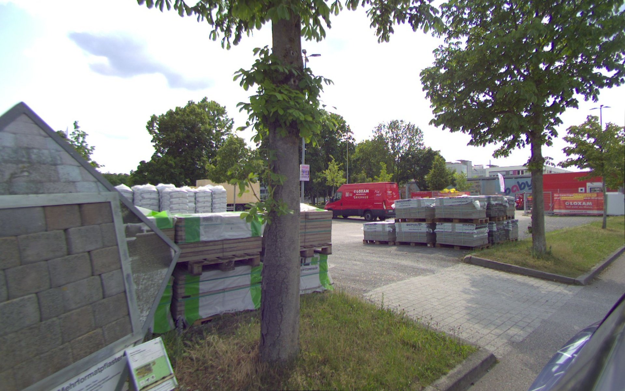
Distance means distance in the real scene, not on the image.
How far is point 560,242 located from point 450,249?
8.99 feet

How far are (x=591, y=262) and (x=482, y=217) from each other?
2.31m

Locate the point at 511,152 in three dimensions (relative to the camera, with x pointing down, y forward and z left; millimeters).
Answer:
(-1082, 9116, -5746)

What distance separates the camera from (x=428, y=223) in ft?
30.6

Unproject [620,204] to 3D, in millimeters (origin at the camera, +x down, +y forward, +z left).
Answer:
(620, 16757, -16191)

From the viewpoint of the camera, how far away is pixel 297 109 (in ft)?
8.22

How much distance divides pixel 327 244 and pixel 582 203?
2751cm

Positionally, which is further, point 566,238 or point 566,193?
point 566,193

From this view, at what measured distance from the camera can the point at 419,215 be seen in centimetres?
942

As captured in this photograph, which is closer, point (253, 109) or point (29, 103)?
point (29, 103)

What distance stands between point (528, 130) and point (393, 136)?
68.5 meters

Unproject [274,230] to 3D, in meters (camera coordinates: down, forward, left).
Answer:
(0.48, 4.14, 0.43)

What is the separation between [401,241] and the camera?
33.2 feet

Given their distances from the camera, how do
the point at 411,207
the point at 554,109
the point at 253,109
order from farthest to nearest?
the point at 411,207, the point at 554,109, the point at 253,109

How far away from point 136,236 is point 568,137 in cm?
1848

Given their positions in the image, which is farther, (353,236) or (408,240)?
(353,236)

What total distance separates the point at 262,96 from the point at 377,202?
20.1m

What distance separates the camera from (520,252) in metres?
7.34

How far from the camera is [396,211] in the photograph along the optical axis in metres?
9.86

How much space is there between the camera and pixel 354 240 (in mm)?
11719

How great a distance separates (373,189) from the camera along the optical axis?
22132 millimetres

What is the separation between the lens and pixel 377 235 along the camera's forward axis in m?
10.5

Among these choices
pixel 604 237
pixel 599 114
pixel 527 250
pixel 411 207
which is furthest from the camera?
pixel 599 114
